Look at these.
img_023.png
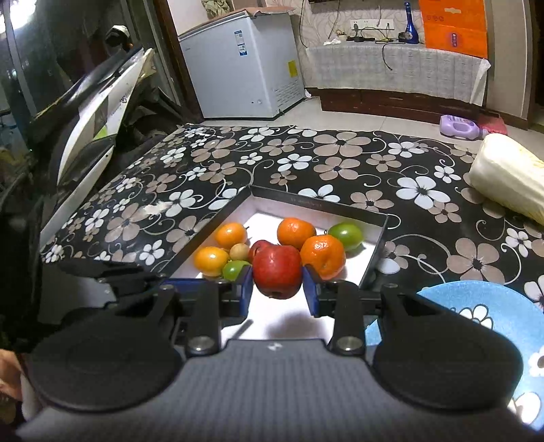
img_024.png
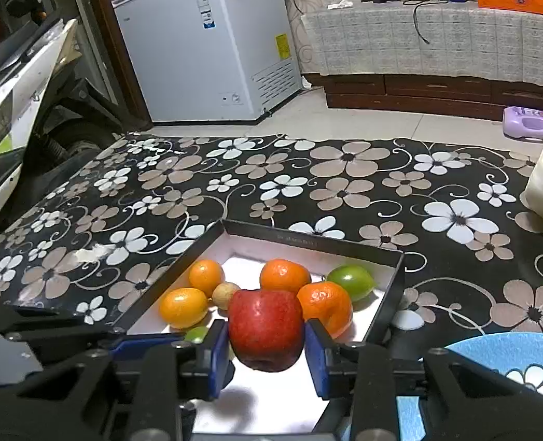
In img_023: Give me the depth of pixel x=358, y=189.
Approx. 32.9cm
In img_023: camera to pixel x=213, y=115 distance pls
Approx. 212.5cm
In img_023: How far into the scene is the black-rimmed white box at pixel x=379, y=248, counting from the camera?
Approx. 21.1cm
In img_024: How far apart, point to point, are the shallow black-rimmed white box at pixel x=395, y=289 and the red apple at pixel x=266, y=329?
Approx. 15.1cm
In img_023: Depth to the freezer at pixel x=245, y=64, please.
Approx. 160.8cm
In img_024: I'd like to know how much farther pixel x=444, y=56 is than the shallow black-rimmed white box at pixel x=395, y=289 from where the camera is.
Approx. 116.7cm
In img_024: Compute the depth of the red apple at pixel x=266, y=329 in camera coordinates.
Approx. 13.4cm
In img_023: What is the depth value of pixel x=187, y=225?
Approx. 34.7cm
